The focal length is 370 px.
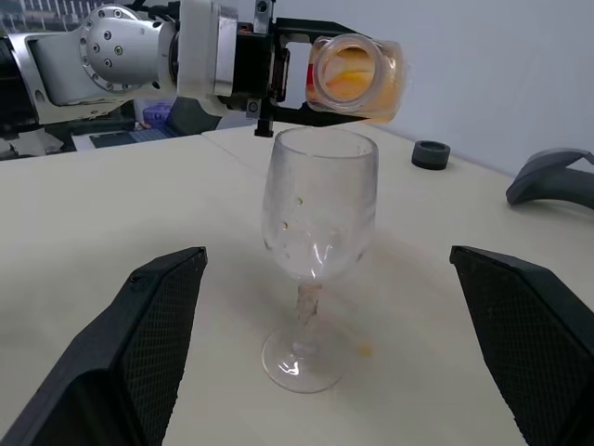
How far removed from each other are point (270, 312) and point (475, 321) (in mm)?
242

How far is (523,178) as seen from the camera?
1.596 ft

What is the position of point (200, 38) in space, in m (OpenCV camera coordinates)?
(-0.053, -0.107, 0.210)

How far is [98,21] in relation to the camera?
0.236 m

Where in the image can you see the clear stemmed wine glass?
(317,232)

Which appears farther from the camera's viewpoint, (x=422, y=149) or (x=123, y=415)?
(x=422, y=149)

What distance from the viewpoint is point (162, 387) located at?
0.071 m

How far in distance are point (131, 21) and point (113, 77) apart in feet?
0.123

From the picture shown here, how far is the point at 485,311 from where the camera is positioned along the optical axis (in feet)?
0.282

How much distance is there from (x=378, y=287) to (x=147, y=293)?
1.012ft

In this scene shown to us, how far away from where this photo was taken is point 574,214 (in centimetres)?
50.9

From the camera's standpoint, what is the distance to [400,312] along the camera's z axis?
0.327 meters

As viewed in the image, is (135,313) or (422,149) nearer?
(135,313)

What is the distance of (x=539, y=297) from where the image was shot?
0.068m

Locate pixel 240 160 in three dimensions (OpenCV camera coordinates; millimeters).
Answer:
(-88, -110, 629)

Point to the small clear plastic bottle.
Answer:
(355,79)

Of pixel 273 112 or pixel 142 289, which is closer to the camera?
pixel 142 289

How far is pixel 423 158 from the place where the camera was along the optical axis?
62.4 centimetres
